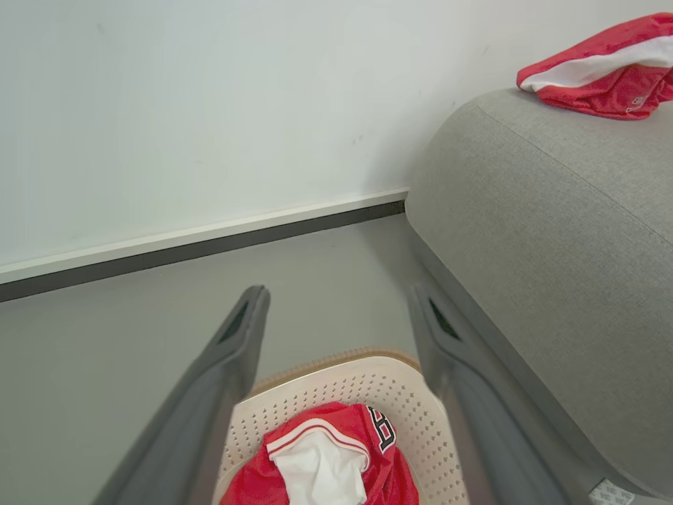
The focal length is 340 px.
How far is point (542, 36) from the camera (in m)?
0.63
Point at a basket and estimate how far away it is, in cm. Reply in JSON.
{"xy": [371, 376], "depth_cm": 41.7}
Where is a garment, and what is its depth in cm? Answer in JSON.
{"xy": [327, 461], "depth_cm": 38.1}
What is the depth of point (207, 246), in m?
0.65
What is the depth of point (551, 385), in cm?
43.7
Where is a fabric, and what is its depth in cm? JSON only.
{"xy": [611, 78], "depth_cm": 40.6}
